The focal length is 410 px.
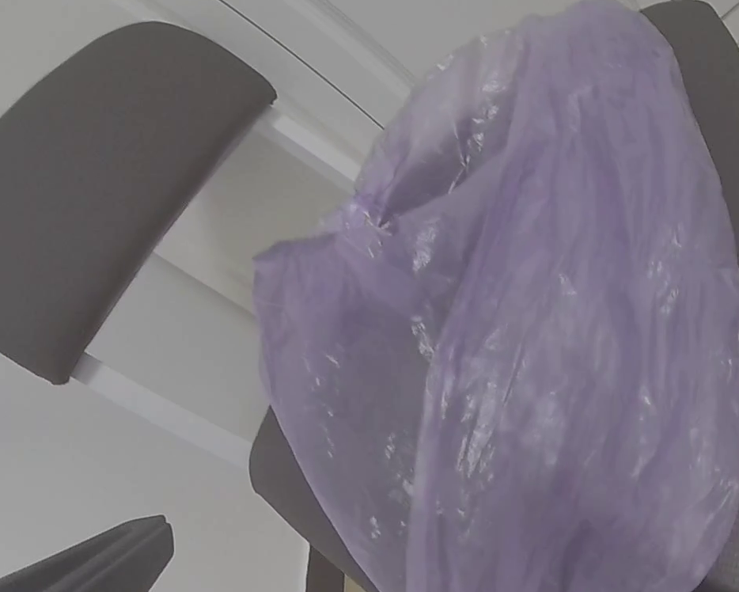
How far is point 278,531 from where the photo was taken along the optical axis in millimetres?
710

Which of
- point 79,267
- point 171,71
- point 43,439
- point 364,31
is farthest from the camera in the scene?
point 43,439

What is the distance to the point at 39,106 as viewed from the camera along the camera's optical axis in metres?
0.304

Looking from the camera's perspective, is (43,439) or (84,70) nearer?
(84,70)

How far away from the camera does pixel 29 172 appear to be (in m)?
0.287

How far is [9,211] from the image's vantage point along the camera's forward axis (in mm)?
272

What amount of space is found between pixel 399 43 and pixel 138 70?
0.295m

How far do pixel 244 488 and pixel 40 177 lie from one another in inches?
25.30

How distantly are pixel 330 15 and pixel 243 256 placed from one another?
381 mm

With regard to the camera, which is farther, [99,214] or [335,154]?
[335,154]

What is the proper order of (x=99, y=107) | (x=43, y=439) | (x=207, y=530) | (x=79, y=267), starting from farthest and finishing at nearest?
(x=207, y=530)
(x=43, y=439)
(x=99, y=107)
(x=79, y=267)

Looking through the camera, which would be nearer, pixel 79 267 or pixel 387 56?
pixel 79 267

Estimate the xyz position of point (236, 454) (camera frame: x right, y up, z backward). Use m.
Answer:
(-0.119, -0.142, -0.342)

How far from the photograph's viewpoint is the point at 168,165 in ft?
1.139

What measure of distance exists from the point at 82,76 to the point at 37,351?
0.273m

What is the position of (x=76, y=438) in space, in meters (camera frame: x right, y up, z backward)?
(-0.481, -0.228, -0.555)

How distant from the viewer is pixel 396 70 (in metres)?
0.472

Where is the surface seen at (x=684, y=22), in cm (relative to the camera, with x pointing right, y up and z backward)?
(19.6, 17.2, -19.1)

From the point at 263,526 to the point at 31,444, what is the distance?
1.439 ft

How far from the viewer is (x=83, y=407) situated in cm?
59.3

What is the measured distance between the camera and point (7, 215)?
0.889 feet

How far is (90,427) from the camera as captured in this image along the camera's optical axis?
584mm

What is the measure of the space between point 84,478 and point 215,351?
39.7cm
